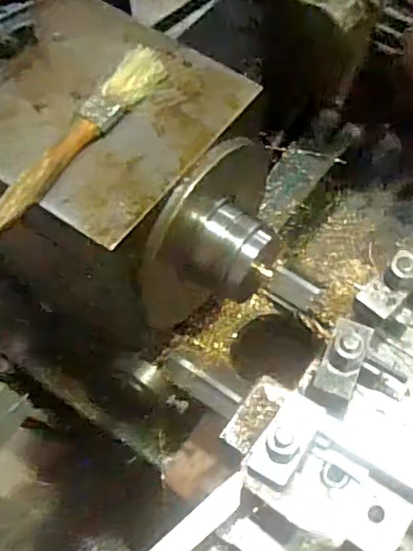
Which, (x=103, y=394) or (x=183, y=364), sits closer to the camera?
(x=183, y=364)

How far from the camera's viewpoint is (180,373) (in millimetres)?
487

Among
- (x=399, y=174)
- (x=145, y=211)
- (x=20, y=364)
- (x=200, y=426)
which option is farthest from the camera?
(x=399, y=174)

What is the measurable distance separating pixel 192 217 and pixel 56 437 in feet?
3.442

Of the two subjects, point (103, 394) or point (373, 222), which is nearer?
point (103, 394)

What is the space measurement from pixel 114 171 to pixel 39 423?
42.22 inches

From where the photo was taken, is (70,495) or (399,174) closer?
(399,174)

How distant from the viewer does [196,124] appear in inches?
15.50

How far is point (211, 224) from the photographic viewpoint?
41.2 centimetres

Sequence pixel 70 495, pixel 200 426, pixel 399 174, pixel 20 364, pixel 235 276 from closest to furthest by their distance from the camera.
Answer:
pixel 235 276 < pixel 200 426 < pixel 20 364 < pixel 399 174 < pixel 70 495

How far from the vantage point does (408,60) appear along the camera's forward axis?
570 millimetres

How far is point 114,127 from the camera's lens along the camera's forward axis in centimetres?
38.9

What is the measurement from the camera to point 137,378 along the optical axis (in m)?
0.498

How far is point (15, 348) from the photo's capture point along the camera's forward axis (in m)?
0.658

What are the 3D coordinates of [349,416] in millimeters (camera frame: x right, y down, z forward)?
(96, 94, 389)

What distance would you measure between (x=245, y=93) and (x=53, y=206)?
0.147 m

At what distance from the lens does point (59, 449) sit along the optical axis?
51.97 inches

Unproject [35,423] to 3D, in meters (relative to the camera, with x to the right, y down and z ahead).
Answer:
(-0.375, 0.328, 1.332)

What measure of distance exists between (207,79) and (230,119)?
0.033m

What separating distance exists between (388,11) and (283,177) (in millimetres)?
177

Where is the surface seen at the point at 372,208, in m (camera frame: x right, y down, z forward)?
(0.204, -0.081, 0.729)

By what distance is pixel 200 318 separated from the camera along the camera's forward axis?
52.7 cm

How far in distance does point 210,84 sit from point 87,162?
0.097 meters
